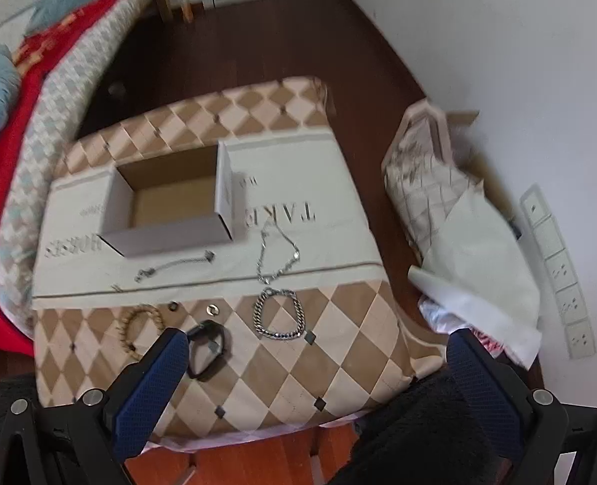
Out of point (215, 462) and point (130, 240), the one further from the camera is point (215, 462).
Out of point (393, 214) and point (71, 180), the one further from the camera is point (393, 214).
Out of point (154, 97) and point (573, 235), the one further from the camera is point (154, 97).
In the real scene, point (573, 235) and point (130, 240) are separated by 84.6 centimetres, point to point.
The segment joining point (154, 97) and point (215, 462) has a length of 145.7 centimetres.
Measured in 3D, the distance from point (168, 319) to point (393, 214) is 74.1 centimetres.
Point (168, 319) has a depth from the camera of 37.0 centimetres.
